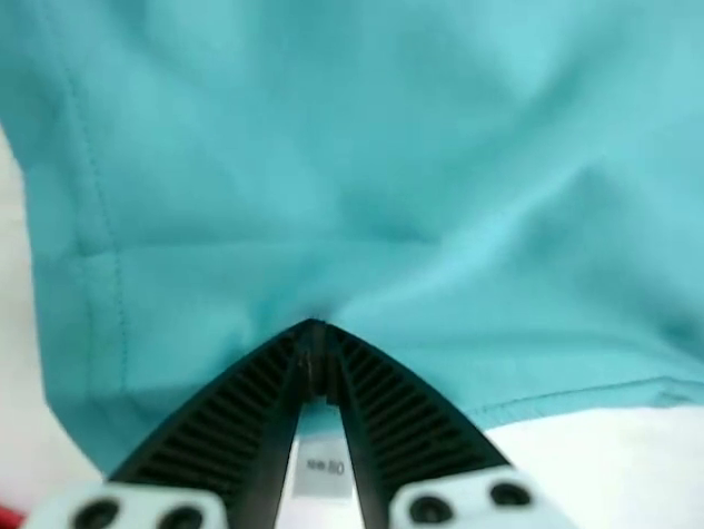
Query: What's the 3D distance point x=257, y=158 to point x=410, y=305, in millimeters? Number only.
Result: 54
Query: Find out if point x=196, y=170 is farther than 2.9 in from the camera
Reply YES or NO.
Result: YES.
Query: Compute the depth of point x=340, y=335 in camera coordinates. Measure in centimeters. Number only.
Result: 12.2
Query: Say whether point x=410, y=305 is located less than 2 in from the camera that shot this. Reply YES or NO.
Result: NO.
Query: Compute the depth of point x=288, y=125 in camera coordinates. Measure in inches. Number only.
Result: 4.8
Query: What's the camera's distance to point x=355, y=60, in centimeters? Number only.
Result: 11.7
